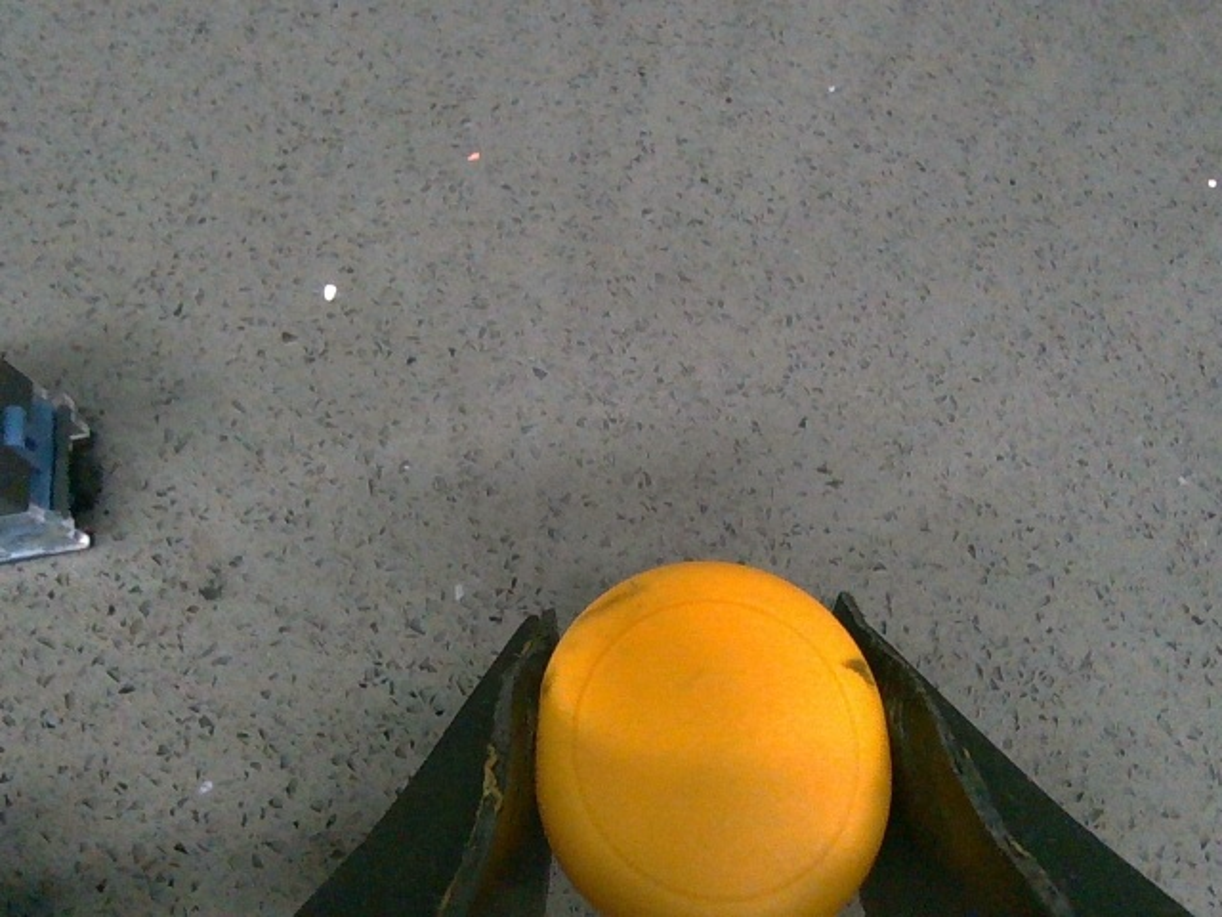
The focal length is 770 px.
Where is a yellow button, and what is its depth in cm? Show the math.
Pixel: (715, 763)
Edges: (539, 739), (886, 739)
Span in the image = 886 - 539 = 347 px
True span ≈ 3.5 cm
Distance = focal length * true span / span in the image = 770 * 3.5 / 347 = 7.8 cm
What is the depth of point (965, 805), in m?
0.066
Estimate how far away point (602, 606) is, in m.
0.084
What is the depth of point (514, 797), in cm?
6.9
